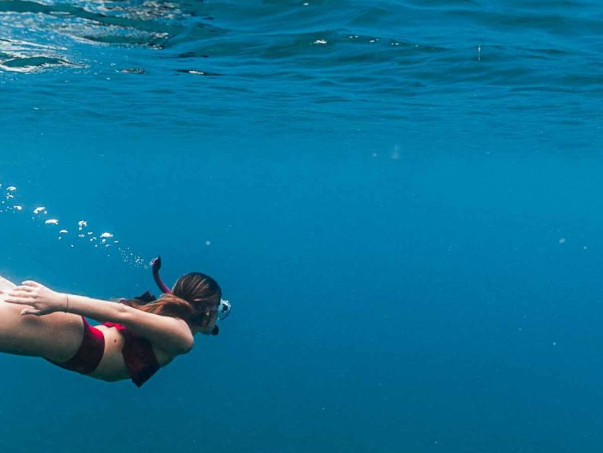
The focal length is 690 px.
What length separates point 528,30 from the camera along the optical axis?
568 inches

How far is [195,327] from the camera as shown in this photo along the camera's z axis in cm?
631

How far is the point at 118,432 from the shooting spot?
23532mm

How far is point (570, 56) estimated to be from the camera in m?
16.8

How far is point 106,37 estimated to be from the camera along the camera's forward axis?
16067mm

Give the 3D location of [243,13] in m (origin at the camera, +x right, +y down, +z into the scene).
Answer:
(-1.14, -3.99, 13.55)

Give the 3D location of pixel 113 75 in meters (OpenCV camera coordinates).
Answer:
(-5.81, -4.54, 21.34)

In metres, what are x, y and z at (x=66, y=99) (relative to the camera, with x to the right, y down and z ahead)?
(-9.27, -4.91, 27.16)

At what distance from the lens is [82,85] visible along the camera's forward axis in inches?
930

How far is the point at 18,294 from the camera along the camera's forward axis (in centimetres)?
467

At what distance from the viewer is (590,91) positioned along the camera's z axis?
22.3 m

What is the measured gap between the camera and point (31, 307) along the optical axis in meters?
4.70
